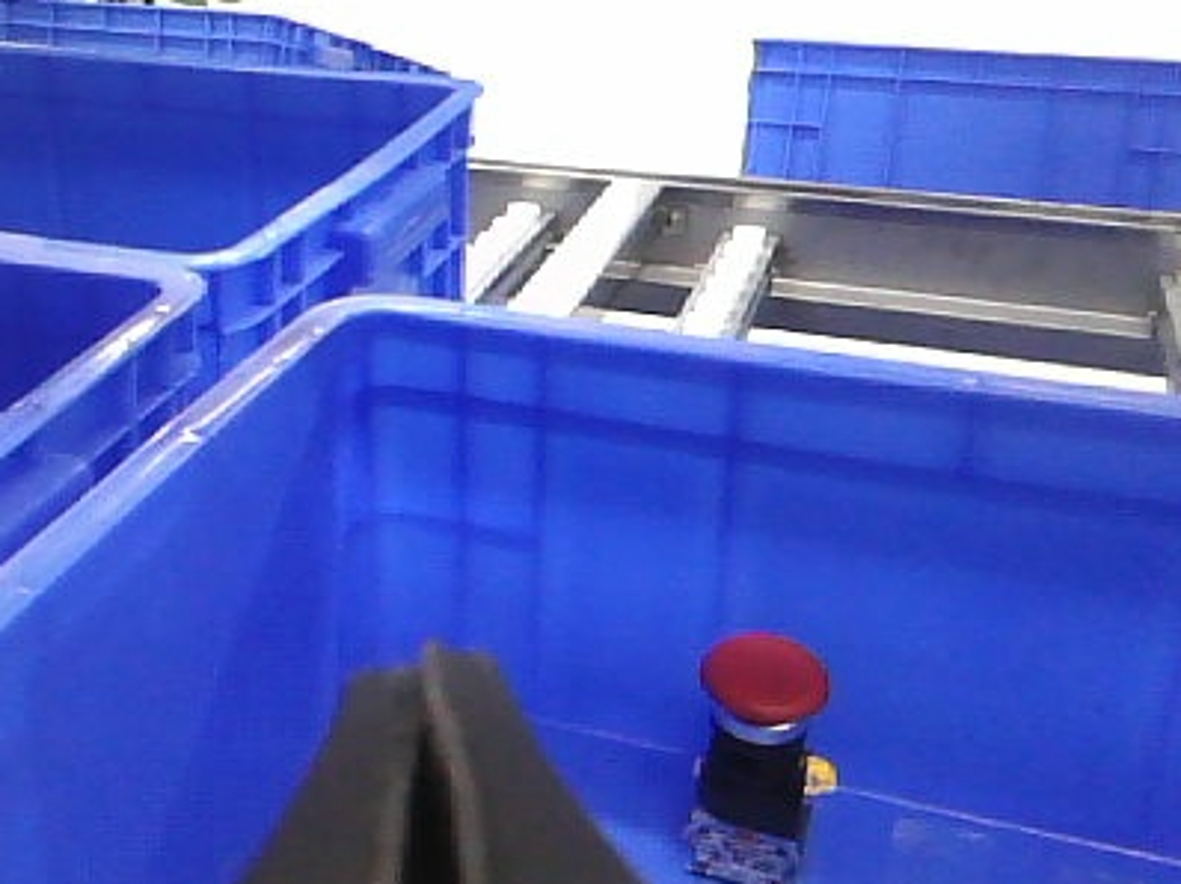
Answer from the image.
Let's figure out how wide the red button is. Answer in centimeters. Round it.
4 centimeters

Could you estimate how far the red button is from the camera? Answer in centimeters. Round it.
42 centimeters

